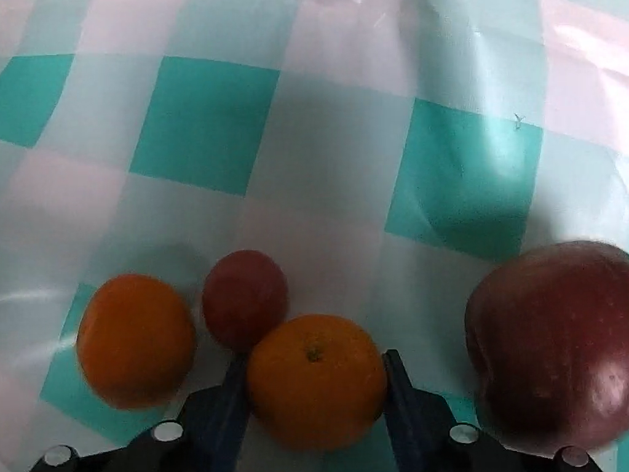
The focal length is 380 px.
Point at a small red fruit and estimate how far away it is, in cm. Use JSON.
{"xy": [243, 300], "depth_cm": 12.0}
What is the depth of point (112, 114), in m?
0.154
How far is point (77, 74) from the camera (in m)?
0.150
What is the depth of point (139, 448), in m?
0.068
